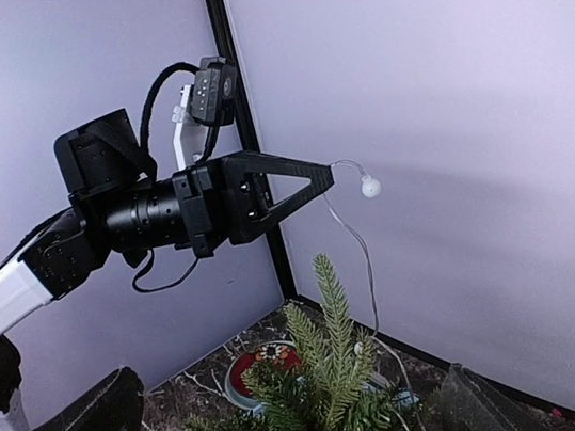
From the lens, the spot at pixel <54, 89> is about 57 centimetres away.
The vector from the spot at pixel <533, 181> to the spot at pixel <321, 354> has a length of 37 centimetres.
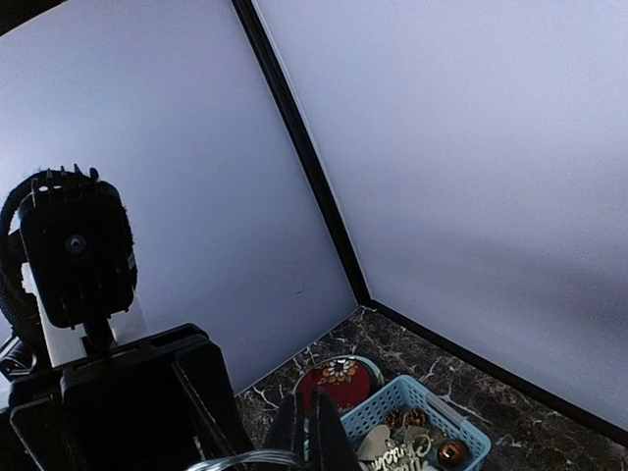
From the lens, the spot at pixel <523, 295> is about 42 centimetres away.
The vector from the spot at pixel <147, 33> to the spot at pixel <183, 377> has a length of 67 centimetres.
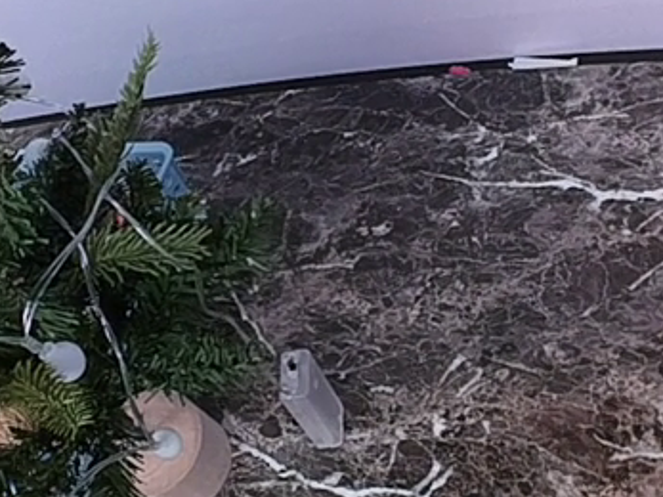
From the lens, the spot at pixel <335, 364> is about 45 centimetres away.
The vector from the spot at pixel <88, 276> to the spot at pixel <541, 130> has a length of 39 centimetres.
